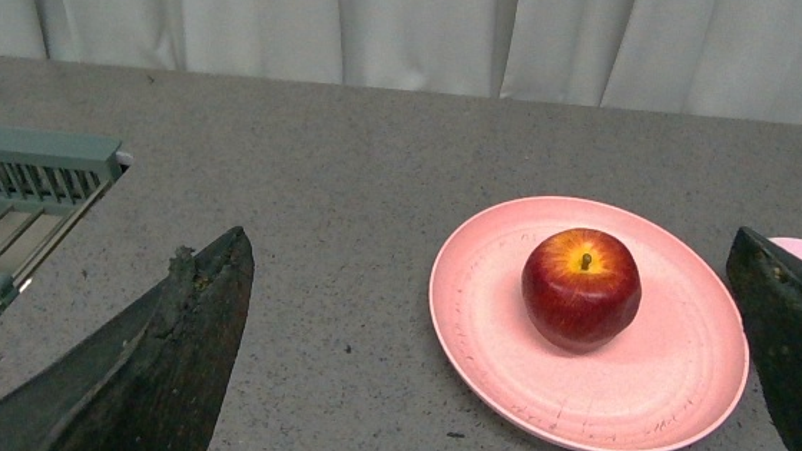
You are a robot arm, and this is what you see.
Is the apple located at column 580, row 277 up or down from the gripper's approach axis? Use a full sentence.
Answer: In the gripper's frame, the vertical direction toward the apple located at column 580, row 277 is down.
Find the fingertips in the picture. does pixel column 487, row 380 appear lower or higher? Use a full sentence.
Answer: Pixel column 487, row 380 is lower in the picture.
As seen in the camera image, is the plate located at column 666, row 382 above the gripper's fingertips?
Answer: No.
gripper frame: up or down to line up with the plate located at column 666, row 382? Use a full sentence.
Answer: For pointing at the plate located at column 666, row 382, the required vertical shift in gripper coordinates is down.
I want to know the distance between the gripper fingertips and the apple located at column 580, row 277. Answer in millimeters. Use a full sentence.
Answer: From the end effector fingertips to the apple located at column 580, row 277 it is 298 mm.
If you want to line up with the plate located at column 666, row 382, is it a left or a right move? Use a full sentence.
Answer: Horizontally, the plate located at column 666, row 382 is offset from the gripper to the right.
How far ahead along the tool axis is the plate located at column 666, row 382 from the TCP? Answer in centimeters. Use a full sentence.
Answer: The remaining forward travel before the fingers are even with the plate located at column 666, row 382 is 17.6 cm.
